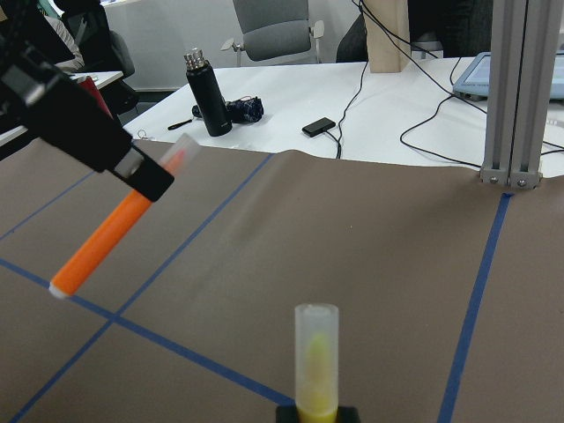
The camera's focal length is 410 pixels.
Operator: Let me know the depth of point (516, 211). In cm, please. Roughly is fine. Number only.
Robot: 50
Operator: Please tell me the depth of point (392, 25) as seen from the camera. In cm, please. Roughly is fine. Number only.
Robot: 110
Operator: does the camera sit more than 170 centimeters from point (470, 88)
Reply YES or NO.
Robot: NO
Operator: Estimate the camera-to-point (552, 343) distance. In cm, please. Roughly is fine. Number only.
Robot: 37
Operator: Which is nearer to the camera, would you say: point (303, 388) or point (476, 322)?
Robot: point (303, 388)
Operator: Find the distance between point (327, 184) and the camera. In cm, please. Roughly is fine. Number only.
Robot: 65
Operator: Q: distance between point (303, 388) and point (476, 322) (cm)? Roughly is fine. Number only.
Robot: 32
